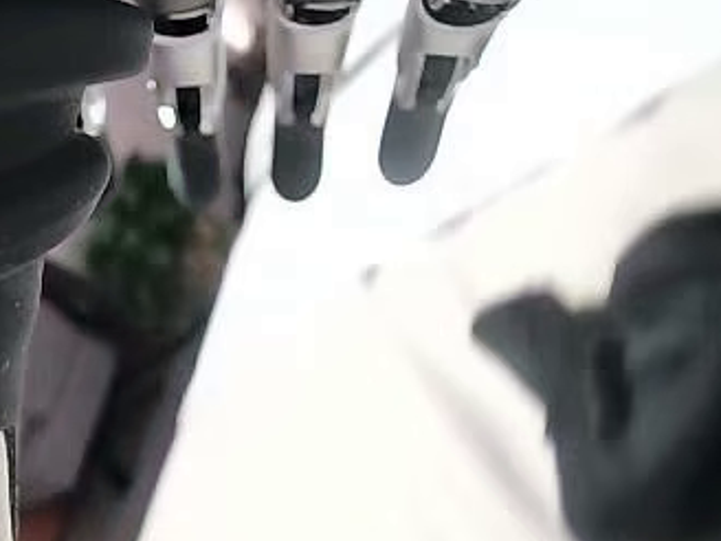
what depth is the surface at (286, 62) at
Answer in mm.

Estimated at 137 mm.

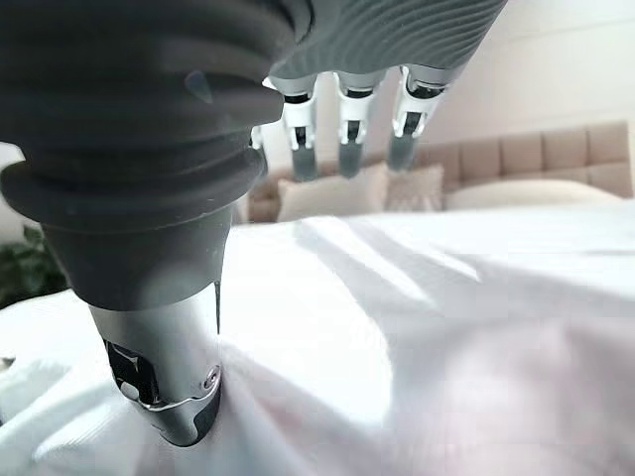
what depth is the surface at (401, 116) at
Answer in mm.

Estimated at 144 mm.

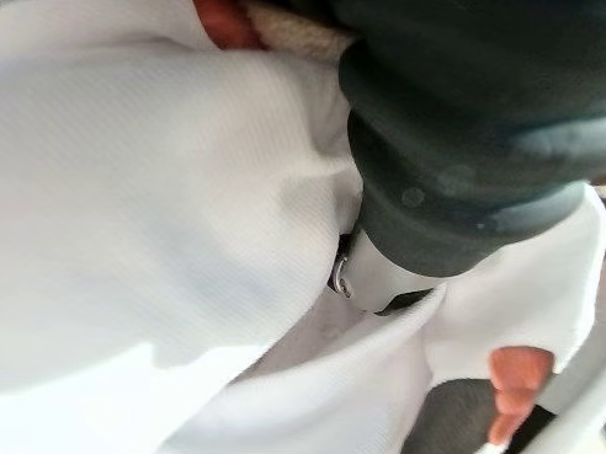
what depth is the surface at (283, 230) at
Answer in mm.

Estimated at 69 mm.

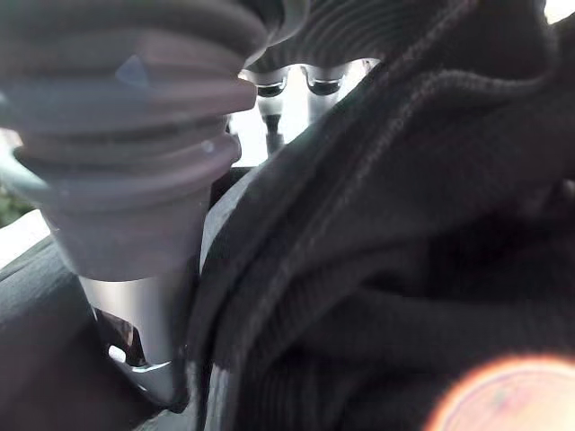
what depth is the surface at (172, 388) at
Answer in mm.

Estimated at 79 mm.

